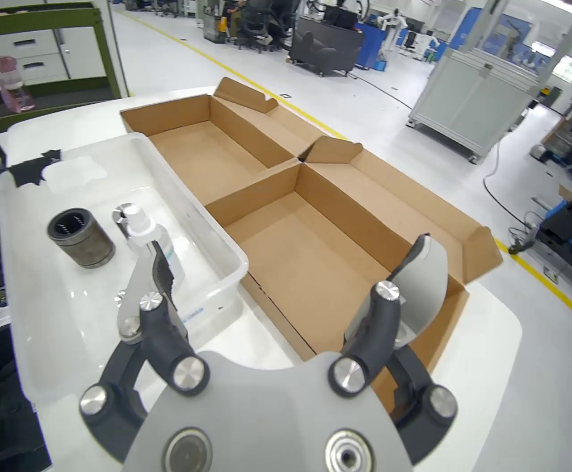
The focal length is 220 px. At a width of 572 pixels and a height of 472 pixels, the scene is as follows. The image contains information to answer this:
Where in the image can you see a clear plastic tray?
(232, 255)

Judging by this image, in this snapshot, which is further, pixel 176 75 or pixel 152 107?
pixel 176 75

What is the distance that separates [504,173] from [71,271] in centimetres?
328.1

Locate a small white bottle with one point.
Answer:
(149, 237)

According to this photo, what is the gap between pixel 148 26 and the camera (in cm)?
357.7

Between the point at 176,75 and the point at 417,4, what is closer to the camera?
the point at 176,75

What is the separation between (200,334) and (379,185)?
471mm

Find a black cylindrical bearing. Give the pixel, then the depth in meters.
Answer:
[81,239], 0.246 meters

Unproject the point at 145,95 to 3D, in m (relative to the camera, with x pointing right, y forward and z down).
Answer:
(-0.391, 0.604, -0.385)

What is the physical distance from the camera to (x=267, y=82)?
2.544 metres

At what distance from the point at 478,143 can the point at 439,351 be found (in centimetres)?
269.2

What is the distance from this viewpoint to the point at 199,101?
51.2cm

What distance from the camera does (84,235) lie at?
0.247m

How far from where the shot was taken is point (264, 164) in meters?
0.474

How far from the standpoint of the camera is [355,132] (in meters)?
2.052

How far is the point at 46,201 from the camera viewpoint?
294 mm

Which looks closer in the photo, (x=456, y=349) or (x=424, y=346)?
(x=424, y=346)

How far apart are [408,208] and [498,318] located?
0.835 ft

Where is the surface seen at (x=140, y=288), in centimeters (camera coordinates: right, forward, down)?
(-6.0, 9.0, 2.7)

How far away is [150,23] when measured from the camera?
3785 mm
